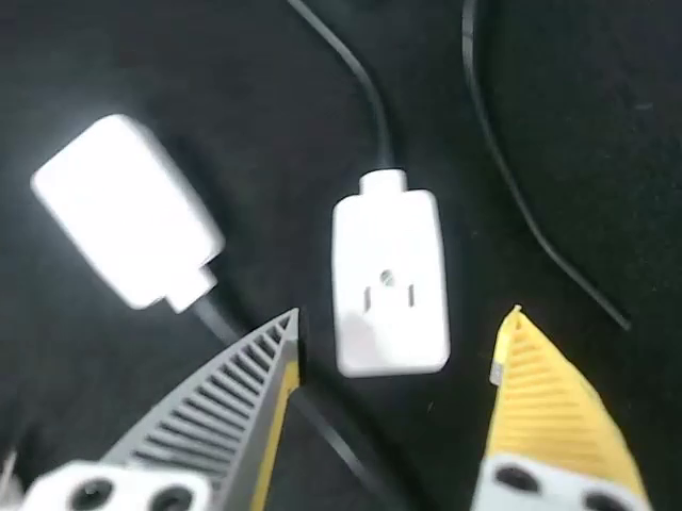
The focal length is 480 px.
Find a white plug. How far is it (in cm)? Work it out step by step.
Location: (387, 250)
Edges: (382, 171), (394, 374)
Size in the image = √((394 - 382)² + (374 - 171)²) = 203 px
Physical size ≈ 6.0 cm
Distance from the camera = focal length · physical size / size in the image = 480 · 6.0 / 203 = 14.2 cm
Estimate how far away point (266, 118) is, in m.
0.160
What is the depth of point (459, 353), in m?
0.154
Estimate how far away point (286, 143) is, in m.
0.159
